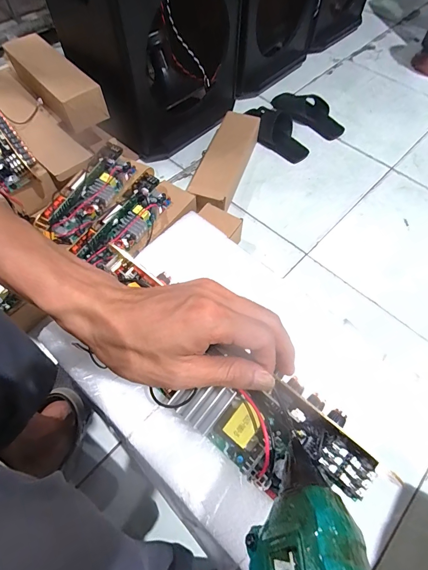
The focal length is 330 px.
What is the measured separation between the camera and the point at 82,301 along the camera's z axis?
209 millimetres

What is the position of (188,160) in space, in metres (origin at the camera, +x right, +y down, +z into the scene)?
(-0.069, -0.343, 0.895)

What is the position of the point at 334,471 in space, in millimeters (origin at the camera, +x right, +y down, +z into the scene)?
(82, 126, 220)

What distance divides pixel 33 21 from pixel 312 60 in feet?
3.04

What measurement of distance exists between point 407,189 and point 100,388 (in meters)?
0.90

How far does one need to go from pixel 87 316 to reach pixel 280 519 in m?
0.16

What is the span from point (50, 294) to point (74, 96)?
65.3 centimetres

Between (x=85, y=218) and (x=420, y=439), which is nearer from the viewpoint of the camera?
(x=420, y=439)

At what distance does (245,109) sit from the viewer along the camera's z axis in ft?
3.27

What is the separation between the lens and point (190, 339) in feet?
0.61

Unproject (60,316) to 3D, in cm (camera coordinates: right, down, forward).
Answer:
(-9.8, 2.0, 20.7)

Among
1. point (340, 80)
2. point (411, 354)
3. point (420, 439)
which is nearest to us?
point (420, 439)

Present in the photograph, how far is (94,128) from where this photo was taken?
0.82m

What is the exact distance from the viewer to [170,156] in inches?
35.32

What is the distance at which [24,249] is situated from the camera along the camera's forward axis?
0.22 metres

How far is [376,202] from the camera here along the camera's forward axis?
82.7cm

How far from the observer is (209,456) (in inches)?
10.38

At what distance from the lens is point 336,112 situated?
0.98 m

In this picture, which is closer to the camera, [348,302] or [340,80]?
[348,302]

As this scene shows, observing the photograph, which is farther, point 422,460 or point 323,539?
point 422,460

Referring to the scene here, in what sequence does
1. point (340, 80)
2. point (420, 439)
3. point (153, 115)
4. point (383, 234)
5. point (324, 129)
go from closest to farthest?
point (420, 439) → point (383, 234) → point (153, 115) → point (324, 129) → point (340, 80)

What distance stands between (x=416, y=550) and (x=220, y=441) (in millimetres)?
456

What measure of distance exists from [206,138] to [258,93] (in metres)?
0.26
